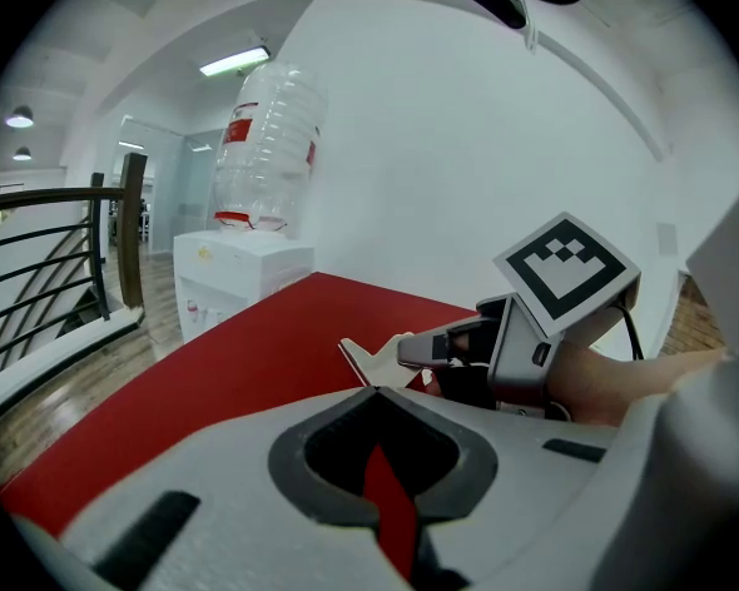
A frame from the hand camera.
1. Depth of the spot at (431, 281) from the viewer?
60.7 centimeters
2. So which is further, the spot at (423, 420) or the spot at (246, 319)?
the spot at (246, 319)
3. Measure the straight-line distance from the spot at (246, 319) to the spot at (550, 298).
34.3 centimeters
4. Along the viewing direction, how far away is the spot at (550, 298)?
7.4 centimeters
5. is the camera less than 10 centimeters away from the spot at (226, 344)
no
